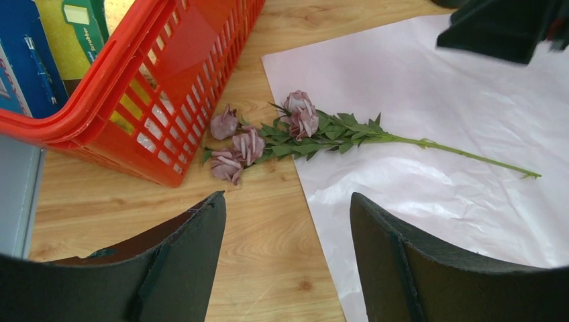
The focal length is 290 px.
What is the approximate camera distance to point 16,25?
222 mm

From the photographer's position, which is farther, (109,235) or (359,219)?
(109,235)

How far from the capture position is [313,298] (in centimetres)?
34.8

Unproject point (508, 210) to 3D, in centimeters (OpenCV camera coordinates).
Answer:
(29.3, 6.3, 38.4)

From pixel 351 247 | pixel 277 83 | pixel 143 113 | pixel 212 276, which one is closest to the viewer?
pixel 212 276

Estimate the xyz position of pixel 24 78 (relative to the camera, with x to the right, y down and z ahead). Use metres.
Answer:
(-0.213, -0.069, 0.230)

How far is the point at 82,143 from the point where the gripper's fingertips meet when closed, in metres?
0.14

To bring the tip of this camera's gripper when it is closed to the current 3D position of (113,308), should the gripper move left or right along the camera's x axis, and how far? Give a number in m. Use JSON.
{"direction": "left", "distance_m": 0.033}

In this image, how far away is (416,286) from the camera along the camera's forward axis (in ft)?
0.24

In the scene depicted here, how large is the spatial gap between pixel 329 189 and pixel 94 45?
0.30 meters

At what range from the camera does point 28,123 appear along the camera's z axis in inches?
6.63

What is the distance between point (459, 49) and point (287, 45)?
28.6cm

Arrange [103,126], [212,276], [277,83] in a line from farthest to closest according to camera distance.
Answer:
[277,83] → [103,126] → [212,276]

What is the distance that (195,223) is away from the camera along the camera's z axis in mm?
100

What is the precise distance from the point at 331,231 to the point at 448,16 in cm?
43.9

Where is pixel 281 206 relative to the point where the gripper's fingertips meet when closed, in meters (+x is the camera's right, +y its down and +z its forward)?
(-0.010, 0.040, 0.239)

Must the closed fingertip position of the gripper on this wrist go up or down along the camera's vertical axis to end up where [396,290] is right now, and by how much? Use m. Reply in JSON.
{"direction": "down", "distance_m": 0.020}

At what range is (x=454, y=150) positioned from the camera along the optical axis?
1.357ft

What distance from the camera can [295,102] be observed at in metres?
0.41

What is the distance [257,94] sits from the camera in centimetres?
45.3

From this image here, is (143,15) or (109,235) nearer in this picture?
(143,15)

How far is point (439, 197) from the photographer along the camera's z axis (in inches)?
15.38

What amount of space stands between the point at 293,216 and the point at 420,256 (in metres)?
0.32

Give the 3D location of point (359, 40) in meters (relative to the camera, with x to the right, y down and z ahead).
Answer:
(0.119, -0.210, 0.492)

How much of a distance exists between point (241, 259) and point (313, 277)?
9.3 cm

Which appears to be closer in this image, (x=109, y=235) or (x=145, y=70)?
(x=145, y=70)

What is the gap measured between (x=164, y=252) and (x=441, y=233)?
1.248 ft
